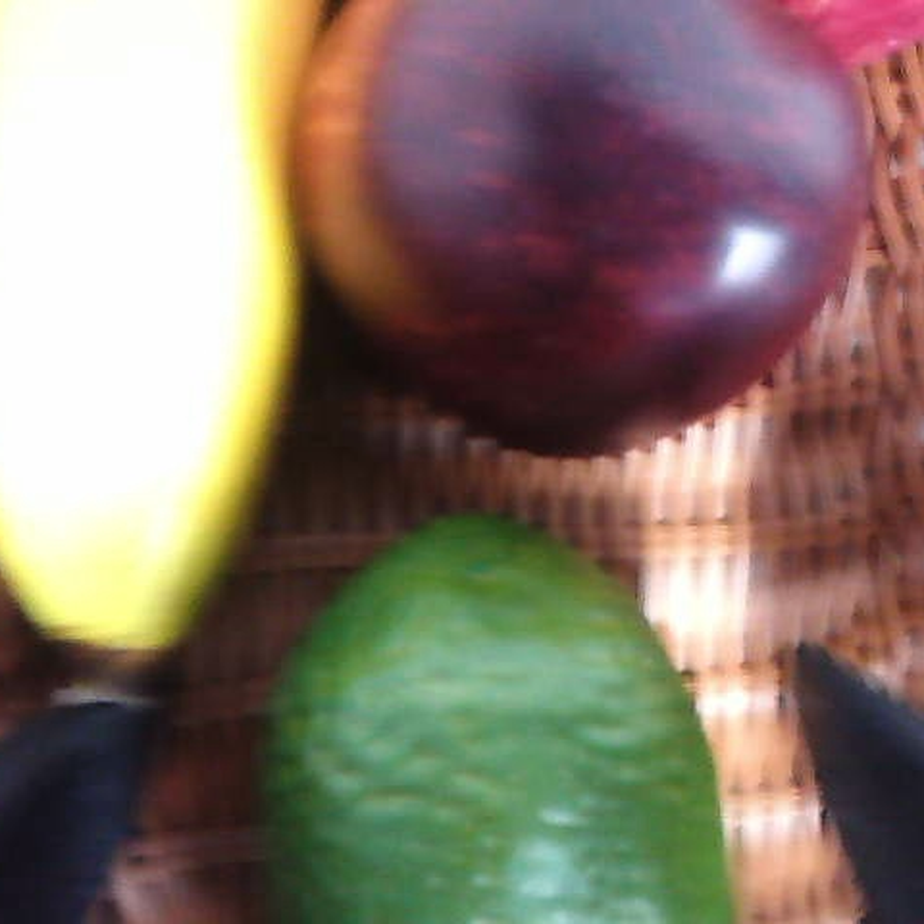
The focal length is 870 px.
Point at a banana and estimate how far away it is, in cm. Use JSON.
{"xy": [122, 268], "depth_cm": 9.5}
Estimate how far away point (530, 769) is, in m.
0.094
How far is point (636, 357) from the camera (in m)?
0.087
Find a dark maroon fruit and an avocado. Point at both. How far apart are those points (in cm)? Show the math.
Dark maroon fruit: pixel (584, 210), depth ≈ 8.1 cm
Avocado: pixel (486, 751), depth ≈ 9.4 cm
Offset in the image plane ≈ 5.5 cm
Depth offset = 9.4 - 8.1 = 1.3 cm
Total distance = √(offset in the image plane² + depth offset²) = √(5.5² + 1.3²) = 5.7 cm
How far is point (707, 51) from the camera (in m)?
0.083
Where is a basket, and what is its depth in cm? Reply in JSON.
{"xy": [878, 505], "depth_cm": 14.8}
